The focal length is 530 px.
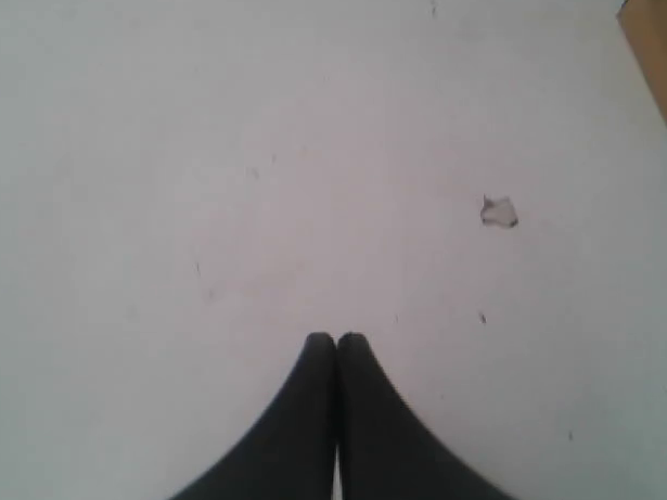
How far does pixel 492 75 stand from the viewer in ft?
1.25

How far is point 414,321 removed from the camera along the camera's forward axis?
0.828 feet

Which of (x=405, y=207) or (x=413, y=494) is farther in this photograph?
(x=405, y=207)

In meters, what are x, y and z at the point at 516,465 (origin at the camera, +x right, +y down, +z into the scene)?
(0.071, 0.084, 0.214)

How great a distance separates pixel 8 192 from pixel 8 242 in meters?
0.04

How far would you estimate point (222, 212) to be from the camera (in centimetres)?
28.7

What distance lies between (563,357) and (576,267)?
0.183ft

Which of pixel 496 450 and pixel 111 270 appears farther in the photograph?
pixel 111 270

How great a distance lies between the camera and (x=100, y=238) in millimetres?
272

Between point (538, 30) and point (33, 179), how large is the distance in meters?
0.38

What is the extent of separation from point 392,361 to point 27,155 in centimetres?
23.5

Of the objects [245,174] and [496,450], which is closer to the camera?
[496,450]

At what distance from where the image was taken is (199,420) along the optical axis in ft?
0.72

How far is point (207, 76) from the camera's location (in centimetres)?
35.9

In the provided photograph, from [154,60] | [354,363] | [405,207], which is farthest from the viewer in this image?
[154,60]

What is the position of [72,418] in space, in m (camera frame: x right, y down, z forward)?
(-0.105, 0.067, 0.218)

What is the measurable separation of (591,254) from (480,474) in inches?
5.37

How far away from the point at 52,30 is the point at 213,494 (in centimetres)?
41.2

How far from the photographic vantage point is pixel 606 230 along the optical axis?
0.970ft

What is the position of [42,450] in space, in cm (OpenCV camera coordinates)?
(-11.2, 7.7, 21.0)

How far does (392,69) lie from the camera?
1.239 feet

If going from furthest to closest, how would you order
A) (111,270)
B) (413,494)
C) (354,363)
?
(111,270) → (354,363) → (413,494)

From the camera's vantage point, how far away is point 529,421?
0.23m
